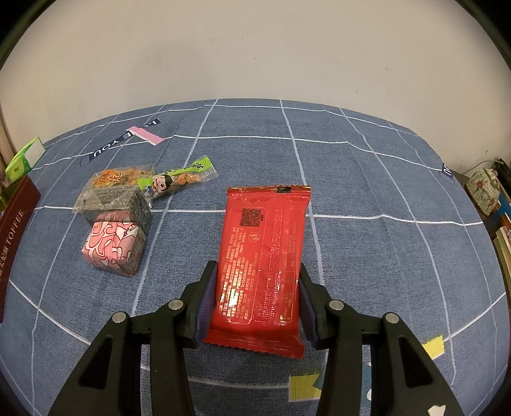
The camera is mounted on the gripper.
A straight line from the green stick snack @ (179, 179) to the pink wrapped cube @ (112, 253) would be 9cm long.
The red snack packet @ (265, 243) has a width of 5cm.
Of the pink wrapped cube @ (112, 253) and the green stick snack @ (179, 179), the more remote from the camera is the green stick snack.
